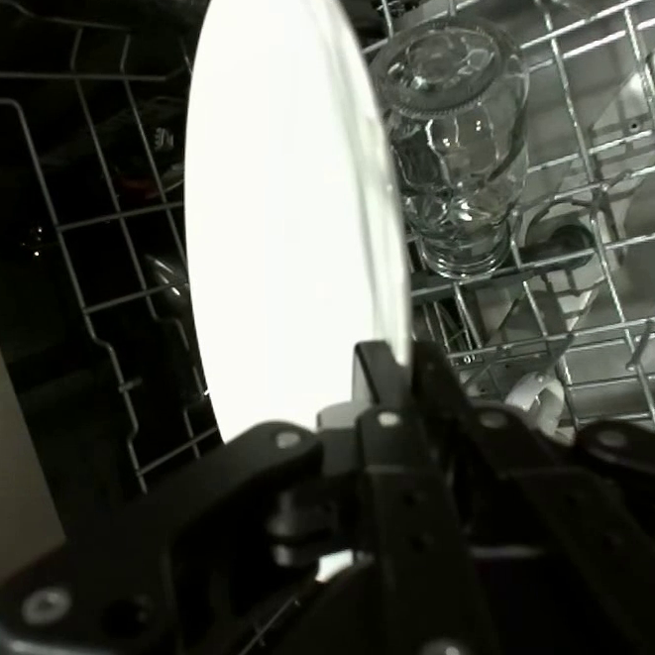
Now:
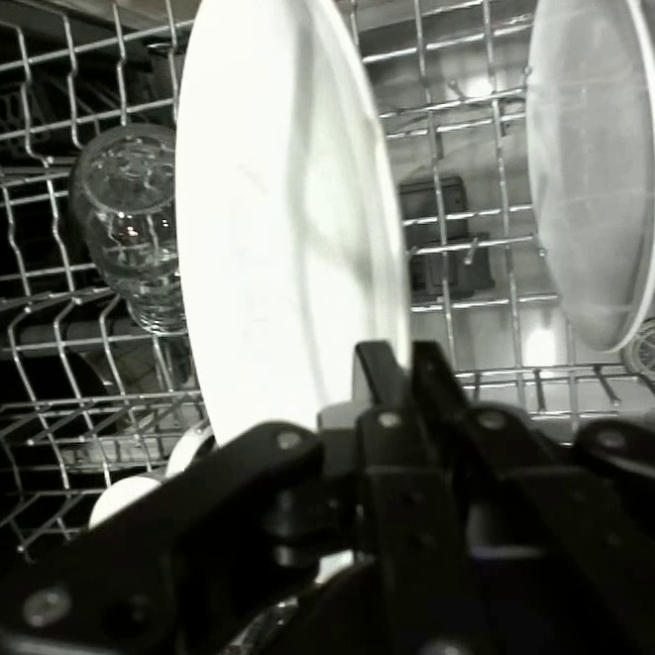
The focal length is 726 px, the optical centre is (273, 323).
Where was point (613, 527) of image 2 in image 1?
on the gripper
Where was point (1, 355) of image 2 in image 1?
hidden
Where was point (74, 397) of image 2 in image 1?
hidden
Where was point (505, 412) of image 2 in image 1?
on the gripper
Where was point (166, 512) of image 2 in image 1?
on the gripper
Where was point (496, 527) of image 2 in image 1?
on the gripper
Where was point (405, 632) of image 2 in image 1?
on the gripper
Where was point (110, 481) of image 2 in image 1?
hidden
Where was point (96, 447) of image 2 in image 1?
hidden
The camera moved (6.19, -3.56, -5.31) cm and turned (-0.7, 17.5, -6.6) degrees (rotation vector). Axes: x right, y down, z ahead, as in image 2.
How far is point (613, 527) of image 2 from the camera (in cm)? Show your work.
Match in image 1: it moves with the camera, so can't triangulate
Depth: about 9.2 cm
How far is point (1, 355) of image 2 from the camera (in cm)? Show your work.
Match in image 1: hidden, so can't triangulate
Depth: about 58.6 cm
